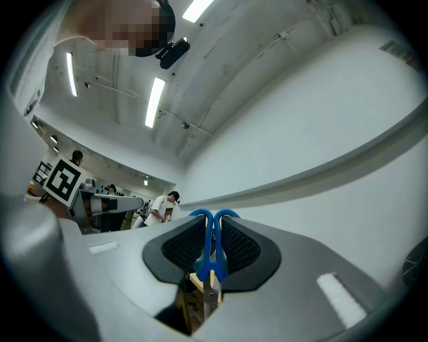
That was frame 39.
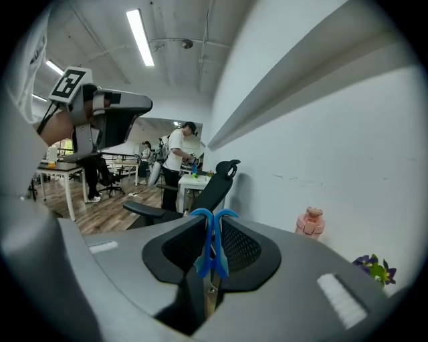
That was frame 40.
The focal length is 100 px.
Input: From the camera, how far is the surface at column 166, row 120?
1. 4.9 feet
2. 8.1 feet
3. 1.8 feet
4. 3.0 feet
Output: 2
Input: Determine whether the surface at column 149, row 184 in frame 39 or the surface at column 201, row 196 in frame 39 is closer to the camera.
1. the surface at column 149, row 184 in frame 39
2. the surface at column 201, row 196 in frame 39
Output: 2
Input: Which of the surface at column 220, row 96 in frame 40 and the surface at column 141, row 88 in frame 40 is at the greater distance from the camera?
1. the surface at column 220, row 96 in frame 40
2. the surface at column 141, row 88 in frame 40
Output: 2
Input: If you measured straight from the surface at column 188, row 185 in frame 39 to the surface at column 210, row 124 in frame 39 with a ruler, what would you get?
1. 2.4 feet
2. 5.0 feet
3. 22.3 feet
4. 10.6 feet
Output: 2
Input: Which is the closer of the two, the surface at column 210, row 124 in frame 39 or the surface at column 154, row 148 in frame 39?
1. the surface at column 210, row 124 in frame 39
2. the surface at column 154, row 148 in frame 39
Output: 1
